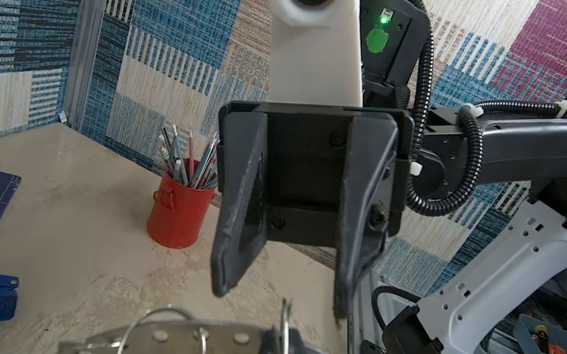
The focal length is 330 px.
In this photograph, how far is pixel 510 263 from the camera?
38.5 cm

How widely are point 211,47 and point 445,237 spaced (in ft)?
2.033

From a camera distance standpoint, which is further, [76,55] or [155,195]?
[76,55]

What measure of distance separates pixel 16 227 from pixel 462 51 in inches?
30.13

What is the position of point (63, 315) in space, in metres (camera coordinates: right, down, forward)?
(-0.262, 0.153, 0.409)

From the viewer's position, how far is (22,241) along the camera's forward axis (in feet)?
1.523

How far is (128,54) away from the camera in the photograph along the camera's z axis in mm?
717

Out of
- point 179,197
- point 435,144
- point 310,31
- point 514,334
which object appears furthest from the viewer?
point 514,334

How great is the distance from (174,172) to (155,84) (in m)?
0.314

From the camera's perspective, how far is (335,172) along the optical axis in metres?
0.172

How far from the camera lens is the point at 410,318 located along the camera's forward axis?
1.474 ft

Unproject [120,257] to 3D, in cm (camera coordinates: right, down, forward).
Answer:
(-24.8, 11.2, 51.5)

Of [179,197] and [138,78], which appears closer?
[179,197]

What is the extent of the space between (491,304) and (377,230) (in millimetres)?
323

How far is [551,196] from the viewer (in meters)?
0.370

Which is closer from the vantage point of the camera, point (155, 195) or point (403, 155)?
point (403, 155)

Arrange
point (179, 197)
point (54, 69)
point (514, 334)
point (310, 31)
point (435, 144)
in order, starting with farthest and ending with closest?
point (514, 334) → point (54, 69) → point (179, 197) → point (435, 144) → point (310, 31)

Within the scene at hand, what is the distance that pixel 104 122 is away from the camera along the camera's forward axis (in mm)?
786

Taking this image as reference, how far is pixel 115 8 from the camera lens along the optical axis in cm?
68.6

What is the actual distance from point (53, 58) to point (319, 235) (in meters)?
0.750

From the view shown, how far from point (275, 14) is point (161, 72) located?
2.114 ft

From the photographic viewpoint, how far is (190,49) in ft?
2.255

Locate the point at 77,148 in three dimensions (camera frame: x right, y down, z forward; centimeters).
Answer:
(-42.7, -5.7, 68.8)
